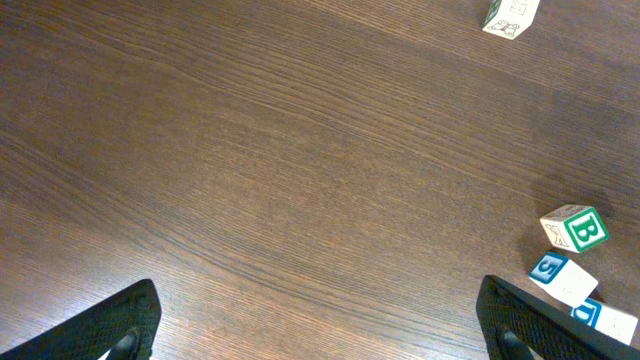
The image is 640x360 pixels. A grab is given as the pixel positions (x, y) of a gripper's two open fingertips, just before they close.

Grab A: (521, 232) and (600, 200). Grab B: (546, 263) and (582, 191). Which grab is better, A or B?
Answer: A

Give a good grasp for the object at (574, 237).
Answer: [[549, 193], [582, 258]]

